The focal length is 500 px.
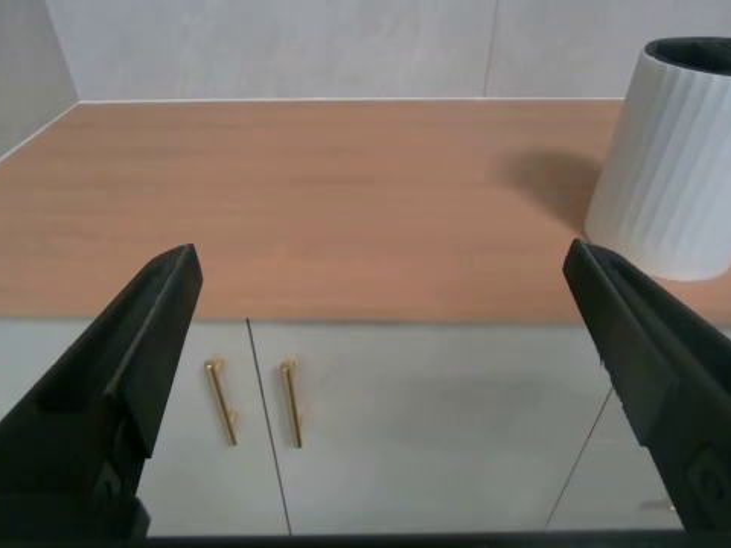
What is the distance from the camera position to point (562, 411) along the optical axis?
0.597 m

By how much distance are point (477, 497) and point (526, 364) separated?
31.6 centimetres

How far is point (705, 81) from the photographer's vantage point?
407 millimetres

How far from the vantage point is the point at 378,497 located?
738 mm

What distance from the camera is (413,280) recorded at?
50.9cm

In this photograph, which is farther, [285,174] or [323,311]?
[285,174]

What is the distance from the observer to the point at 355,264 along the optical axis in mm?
532

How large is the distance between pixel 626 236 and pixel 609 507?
496 millimetres

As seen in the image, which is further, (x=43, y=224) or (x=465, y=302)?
(x=43, y=224)

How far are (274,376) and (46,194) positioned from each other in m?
0.417

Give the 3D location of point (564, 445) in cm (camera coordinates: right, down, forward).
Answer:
(25.8, 22.3, 64.8)

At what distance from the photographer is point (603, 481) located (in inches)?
28.25

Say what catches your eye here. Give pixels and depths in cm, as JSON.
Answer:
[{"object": "holder", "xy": [701, 152], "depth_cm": 43.2}]

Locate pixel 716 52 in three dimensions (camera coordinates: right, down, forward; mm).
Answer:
(322, -204, 463)

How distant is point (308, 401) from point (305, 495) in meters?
0.246

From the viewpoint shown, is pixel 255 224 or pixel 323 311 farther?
pixel 255 224

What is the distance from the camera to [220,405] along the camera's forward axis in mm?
543

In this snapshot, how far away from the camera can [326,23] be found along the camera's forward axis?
87.9cm
